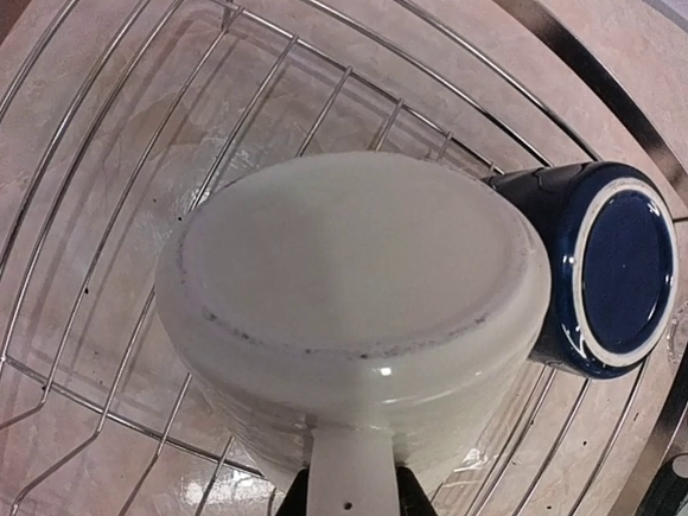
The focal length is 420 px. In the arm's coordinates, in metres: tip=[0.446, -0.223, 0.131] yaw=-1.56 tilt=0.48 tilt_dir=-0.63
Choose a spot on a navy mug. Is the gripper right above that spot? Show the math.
Navy mug: at (602, 220)
Going straight down, the gripper lands at: (281, 360)
Error right in the picture ≈ 0.093 m
Error up in the picture ≈ 0.066 m
Picture right, in the arm's axes = (cos(yaw), sin(yaw)) = (cos(-1.56), sin(-1.56)) = (0.011, -1.000)
Picture up, in the arm's axes = (-sin(yaw), cos(yaw)) = (1.000, 0.011)
Move = error right × picture right + error up × picture up = 0.093 × (0.011, -1.000) + 0.066 × (1.000, 0.011) = (0.067, -0.092) m
New position = tip + move = (0.446, -0.223) + (0.067, -0.092) = (0.513, -0.315) m
Distance to move = √(0.067² + (-0.092)²) = 0.114 m
Lined up (within 0.02 m)? 0.114 ≥ 0.02, so no
